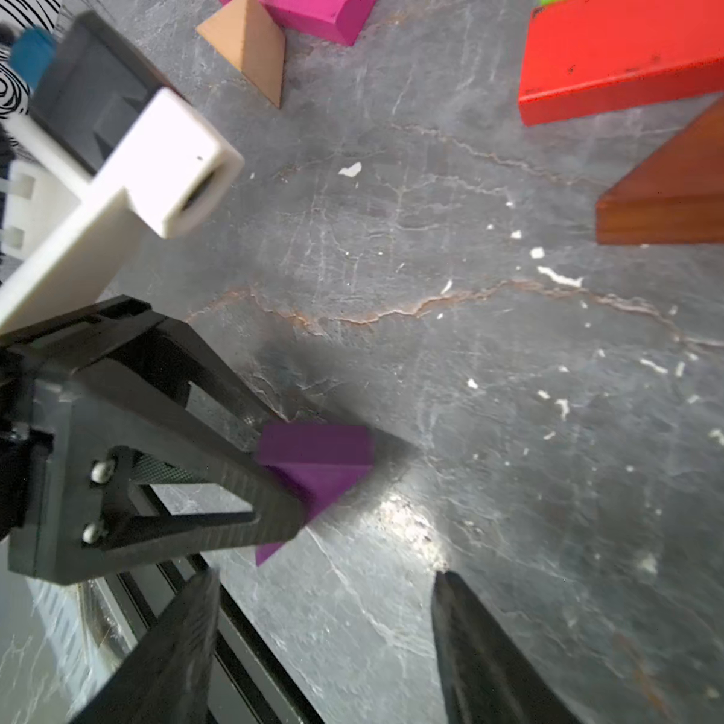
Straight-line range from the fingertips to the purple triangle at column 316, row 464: 4.4cm.
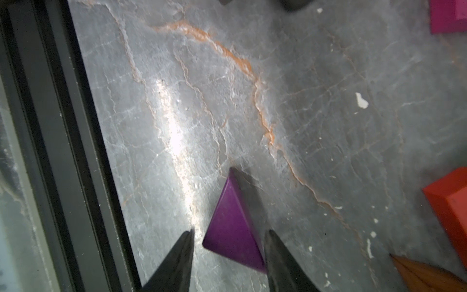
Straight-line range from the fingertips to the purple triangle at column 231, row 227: 0.5cm.
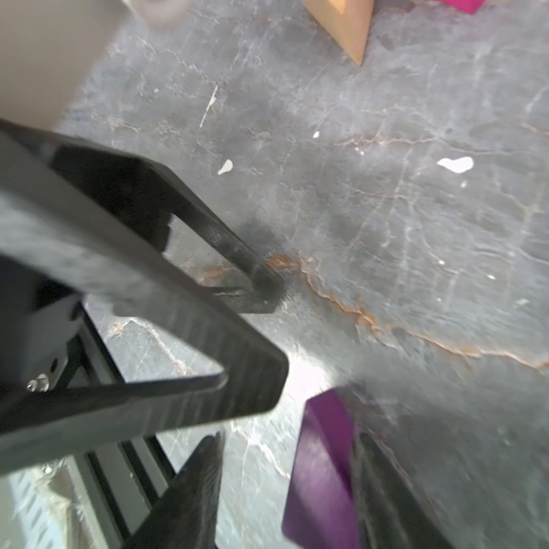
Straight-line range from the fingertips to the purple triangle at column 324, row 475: 1.4cm.
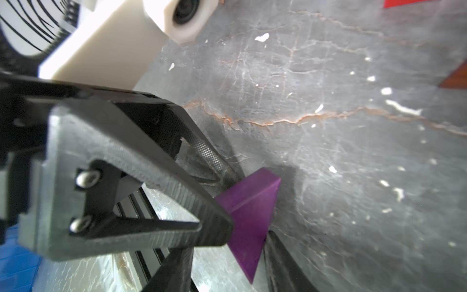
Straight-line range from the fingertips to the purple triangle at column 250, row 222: 1.7cm.
